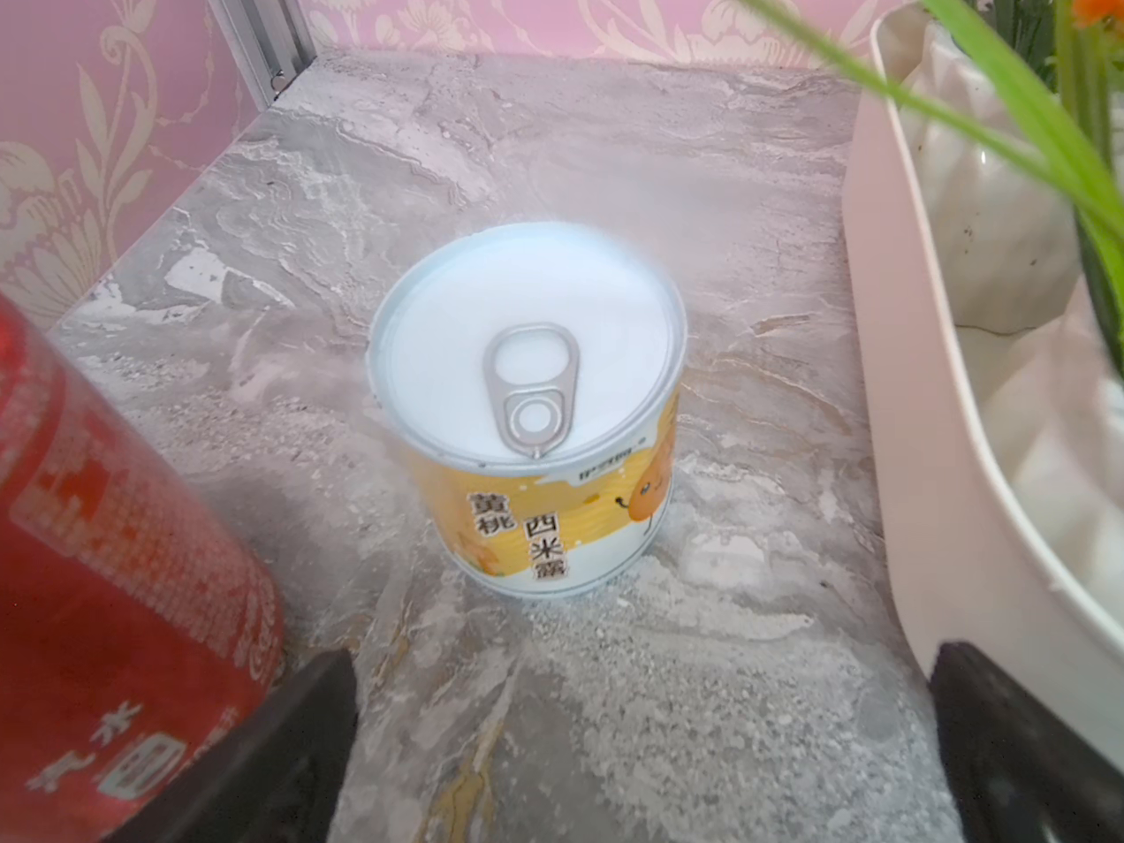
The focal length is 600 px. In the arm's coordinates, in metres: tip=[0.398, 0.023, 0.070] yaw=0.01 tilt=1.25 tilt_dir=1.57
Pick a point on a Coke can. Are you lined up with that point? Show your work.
Coke can: at (17, 550)
Where the gripper would land if lowered vertically: (639, 762)
Error right in the picture ~ -0.087 m
Error up in the picture ~ 0.007 m
Picture right, in the arm's axes = (cos(yaw), sin(yaw)) = (cos(0.01), sin(0.01)) = (1.000, 0.010)
Picture up, in the arm's axes = (-sin(yaw), cos(yaw)) = (-0.010, 1.000)
Move = error right * picture right + error up * picture up = -0.087 * (1.000, 0.010) + 0.007 * (-0.010, 1.000) = (-0.087, 0.006) m
New position = tip + move = (0.398, 0.023) + (-0.087, 0.006) = (0.311, 0.029) m
Length of the move = sqrt((-0.087)**2 + 0.006**2) = 0.087 m
Lined up (within 0.02 m)? 0.087 >= 0.02, so no
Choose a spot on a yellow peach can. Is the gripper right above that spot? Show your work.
Yellow peach can: at (530, 405)
Where the gripper would land if lowered vertically: (639, 762)
Error right in the picture ~ -0.026 m
Error up in the picture ~ 0.049 m
Picture right, in the arm's axes = (cos(yaw), sin(yaw)) = (cos(0.01), sin(0.01)) = (1.000, 0.010)
Picture up, in the arm's axes = (-sin(yaw), cos(yaw)) = (-0.010, 1.000)
Move = error right * picture right + error up * picture up = -0.026 * (1.000, 0.010) + 0.049 * (-0.010, 1.000) = (-0.026, 0.049) m
New position = tip + move = (0.398, 0.023) + (-0.026, 0.049) = (0.372, 0.072) m
Length of the move = sqrt((-0.026)**2 + 0.049**2) = 0.055 m
Lined up (within 0.02 m)? 0.055 >= 0.02, so no
